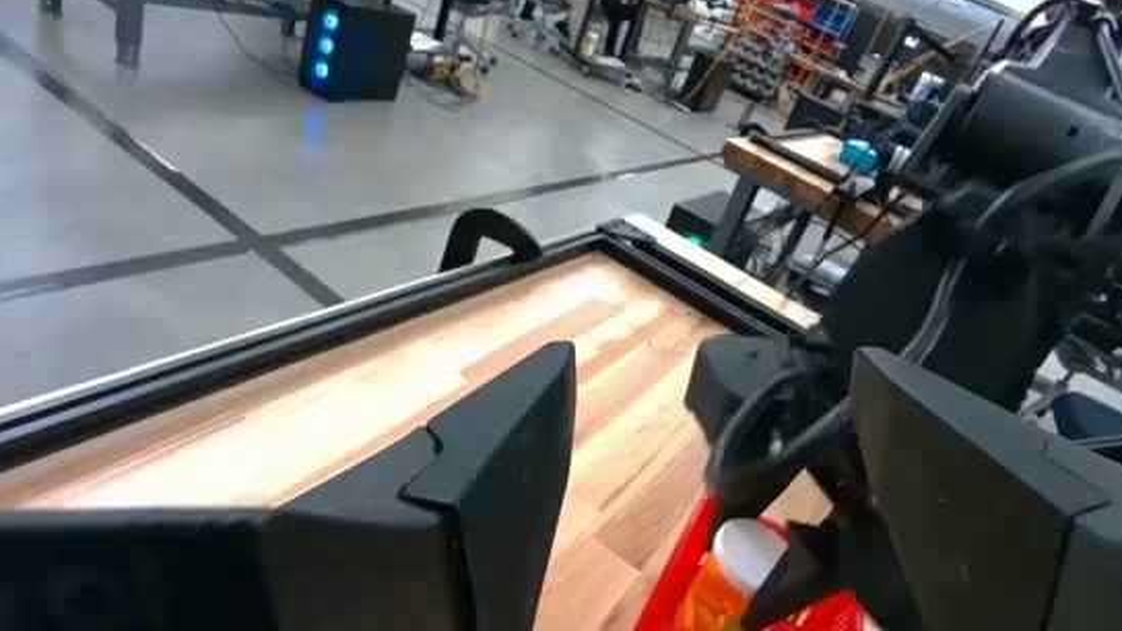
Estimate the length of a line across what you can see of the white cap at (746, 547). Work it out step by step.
Actual size ≈ 3.3 cm
Opposite edges: (726, 576), (762, 525)
Size in the image = √((762 - 726)² + (576 - 525)²) = 62 px
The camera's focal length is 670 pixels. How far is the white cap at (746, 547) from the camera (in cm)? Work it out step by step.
Depth = focal length · actual size / size in the image = 670 · 3.3 / 62 = 35.7 cm
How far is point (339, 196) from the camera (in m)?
2.549
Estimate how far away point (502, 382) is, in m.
0.088
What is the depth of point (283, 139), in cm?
282.3
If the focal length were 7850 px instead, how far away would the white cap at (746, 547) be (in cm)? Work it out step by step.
Depth = focal length · actual size / size in the image = 7850 · 3.3 / 62 = 417.8 cm
